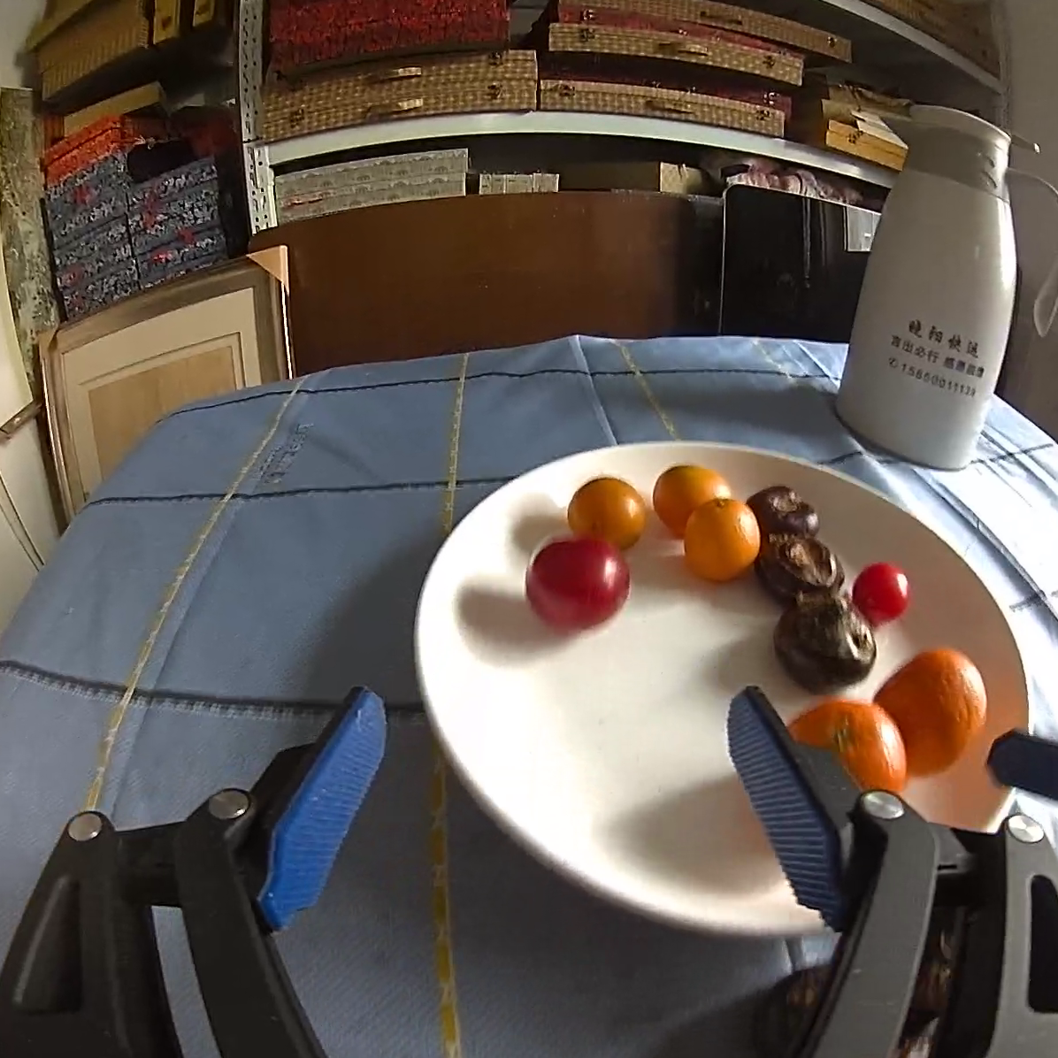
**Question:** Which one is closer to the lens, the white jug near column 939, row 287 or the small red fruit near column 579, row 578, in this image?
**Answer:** It looks like the small red fruit is nearer.

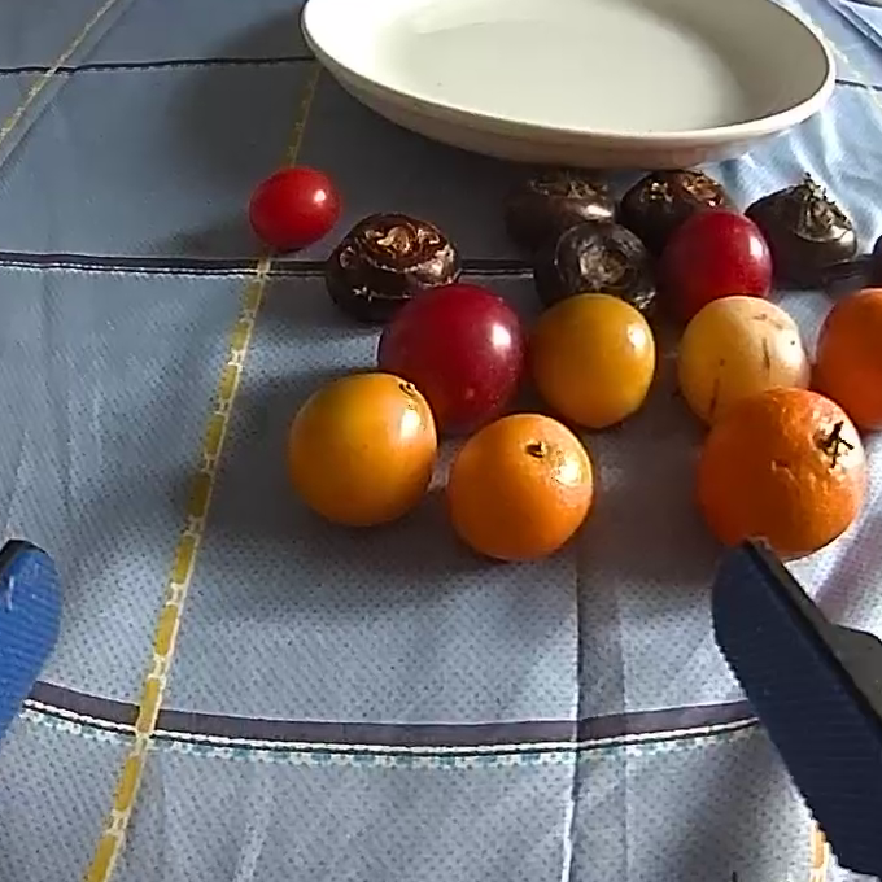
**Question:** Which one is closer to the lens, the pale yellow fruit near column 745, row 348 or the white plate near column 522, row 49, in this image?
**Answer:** It looks like the pale yellow fruit is nearer.

